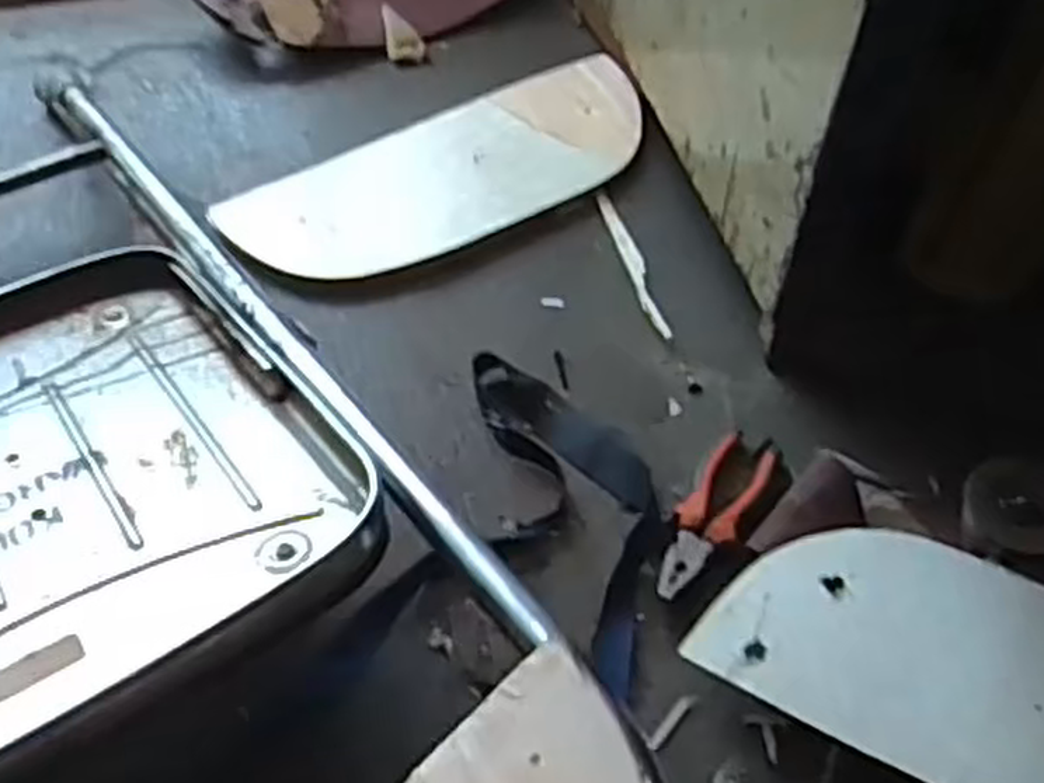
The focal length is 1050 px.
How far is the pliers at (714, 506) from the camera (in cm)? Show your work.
Edges: (774, 443), (656, 592)
Physical size across the view ~ 14.2 cm
Size in the image = sqrt((774 - 656)**2 + (592 - 443)**2) = 190 px
Distance from the camera = focal length * physical size / size in the image = 1050 * 14.2 / 190 = 78.5 cm
